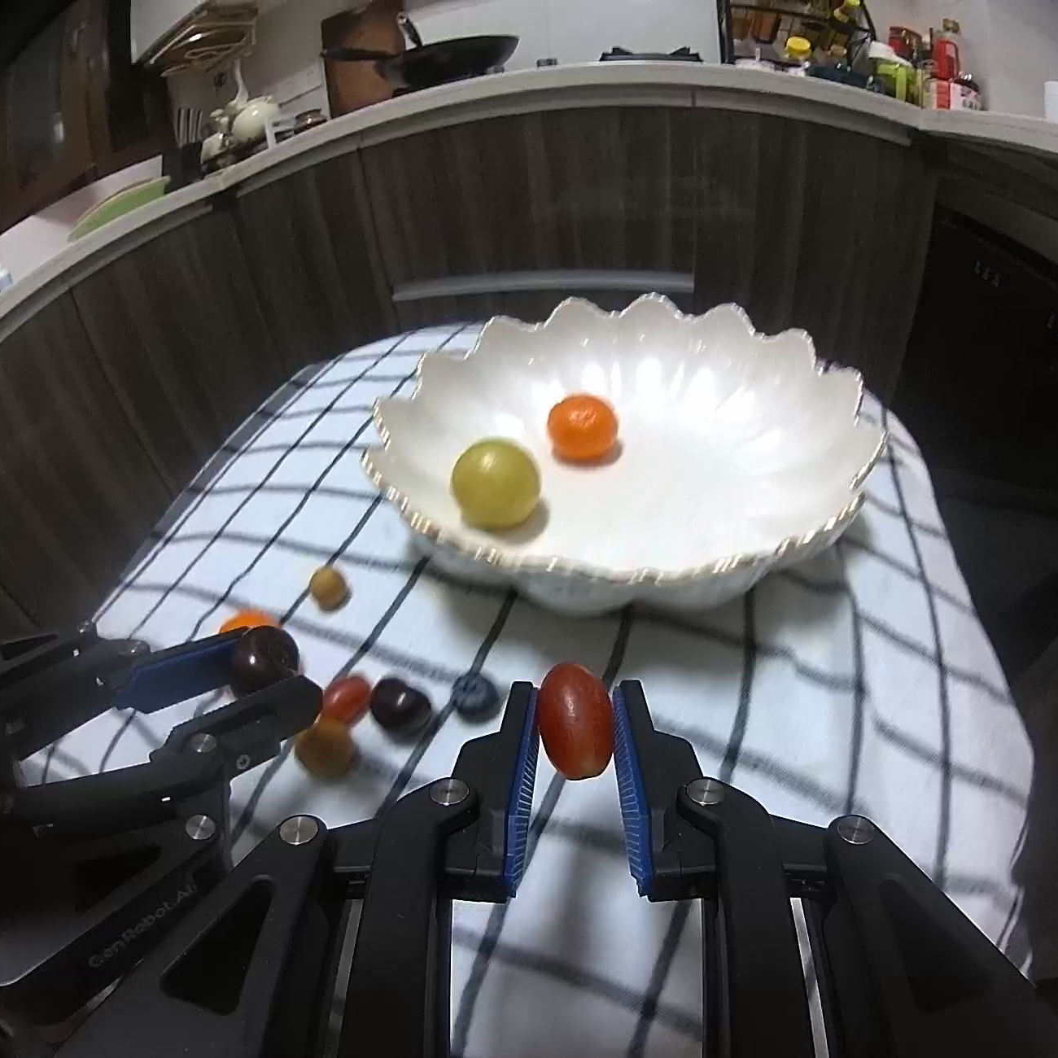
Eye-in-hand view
How wide is the green fruit @ (492, 479), so I know how far to open the claw? Report lengths in cm. Roughly is fine.
It's about 4 cm across.
Depth-wise, the scalloped white bowl @ (745, 453) or the green fruit @ (492, 479): which comes first?
The green fruit is closest.
Any idea how far the red oval fruit @ (574, 710) is from the scalloped white bowl @ (745, 453)? Report lengths in cm. Roughly is fine.
24 cm or so.
How far away does the red oval fruit @ (574, 710) sit from the point where this was shot? Report lengths in cm. Roughly is fine.
It's about 12 cm away.
